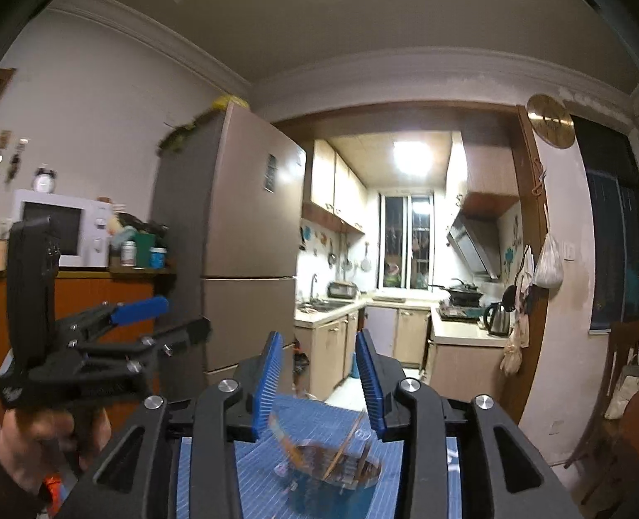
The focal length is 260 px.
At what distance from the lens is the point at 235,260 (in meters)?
0.93

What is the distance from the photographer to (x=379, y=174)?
9.710 ft

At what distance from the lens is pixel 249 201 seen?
3.193 ft

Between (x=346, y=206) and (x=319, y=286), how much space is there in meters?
1.00

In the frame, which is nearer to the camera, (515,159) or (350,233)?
(515,159)

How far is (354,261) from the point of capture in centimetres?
352.0

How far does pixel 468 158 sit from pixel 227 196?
140.8 cm

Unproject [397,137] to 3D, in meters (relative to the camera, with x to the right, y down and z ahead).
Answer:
(0.689, -1.088, 2.020)

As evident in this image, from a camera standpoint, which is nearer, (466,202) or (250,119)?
(250,119)

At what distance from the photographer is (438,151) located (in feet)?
7.04

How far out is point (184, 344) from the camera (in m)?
0.13

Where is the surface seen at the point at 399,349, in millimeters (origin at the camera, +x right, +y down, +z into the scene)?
(949, 1052, 2780)

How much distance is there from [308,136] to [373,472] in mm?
1847

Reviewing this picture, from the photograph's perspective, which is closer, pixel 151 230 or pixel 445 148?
pixel 151 230

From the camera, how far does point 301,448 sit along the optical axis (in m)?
0.35

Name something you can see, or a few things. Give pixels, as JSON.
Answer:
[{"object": "microwave", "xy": [66, 232]}, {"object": "holder", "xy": [340, 481]}]

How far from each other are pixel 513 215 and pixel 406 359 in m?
2.04

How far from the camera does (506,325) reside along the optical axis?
125.4 centimetres
